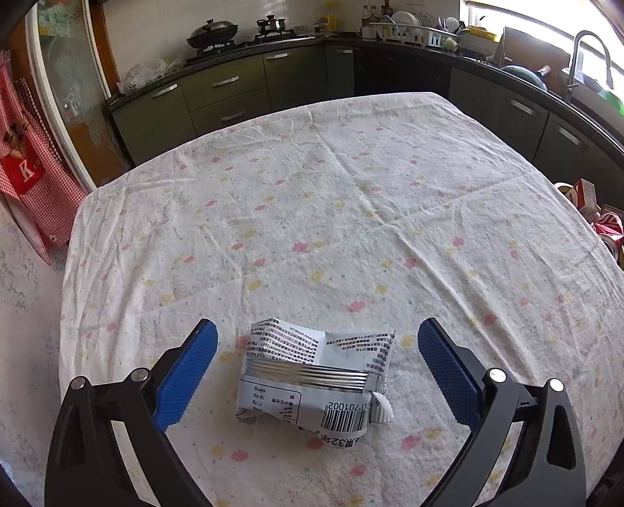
nearer of point column 323, row 340 and point column 270, row 361 ... Point column 270, row 361
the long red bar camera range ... No long red bar visible
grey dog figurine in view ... False
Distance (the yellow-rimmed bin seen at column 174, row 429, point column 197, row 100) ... No yellow-rimmed bin in view
nearer to lens (the floral tablecloth seen at column 336, row 214 / point column 389, row 342) ... Point column 389, row 342
